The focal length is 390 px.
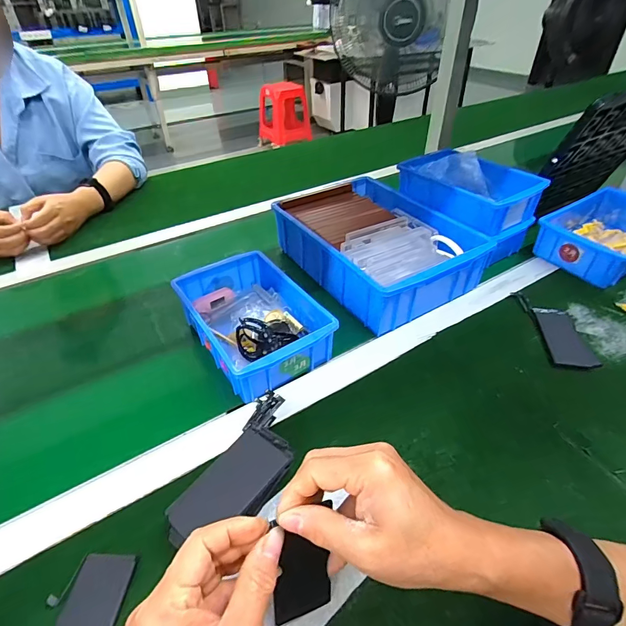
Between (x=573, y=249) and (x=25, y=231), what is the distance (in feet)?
2.923

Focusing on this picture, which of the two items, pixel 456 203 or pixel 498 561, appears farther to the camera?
pixel 456 203

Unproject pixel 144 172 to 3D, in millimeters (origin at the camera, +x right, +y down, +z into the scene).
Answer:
(-396, -332, 912)

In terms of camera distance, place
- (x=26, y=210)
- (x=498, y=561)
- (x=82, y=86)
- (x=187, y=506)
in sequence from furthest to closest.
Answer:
(x=82, y=86) > (x=26, y=210) > (x=187, y=506) > (x=498, y=561)

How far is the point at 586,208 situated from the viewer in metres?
0.700

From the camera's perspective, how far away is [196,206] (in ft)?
2.786

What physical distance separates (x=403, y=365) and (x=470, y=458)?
0.134 meters

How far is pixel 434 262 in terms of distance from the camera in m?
0.522

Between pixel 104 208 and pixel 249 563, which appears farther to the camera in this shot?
pixel 104 208

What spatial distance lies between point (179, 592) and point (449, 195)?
22.62 inches

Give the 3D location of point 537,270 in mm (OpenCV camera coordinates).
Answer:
(361, -69, 623)

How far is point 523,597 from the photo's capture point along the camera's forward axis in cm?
22.8

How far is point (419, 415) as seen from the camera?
16.65 inches

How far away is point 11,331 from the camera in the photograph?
519 millimetres

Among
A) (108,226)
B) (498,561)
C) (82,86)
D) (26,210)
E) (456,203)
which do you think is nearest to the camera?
(498,561)

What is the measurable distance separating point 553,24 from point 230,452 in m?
2.157

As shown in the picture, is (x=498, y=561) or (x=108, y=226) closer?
(x=498, y=561)

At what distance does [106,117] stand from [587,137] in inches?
37.26

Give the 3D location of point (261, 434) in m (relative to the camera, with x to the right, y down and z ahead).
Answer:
(-0.047, 0.111, 0.354)

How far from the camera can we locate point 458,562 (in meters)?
0.216

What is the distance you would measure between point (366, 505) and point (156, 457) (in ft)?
0.822

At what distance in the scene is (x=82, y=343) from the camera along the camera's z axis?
51.6cm

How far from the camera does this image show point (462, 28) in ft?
2.655
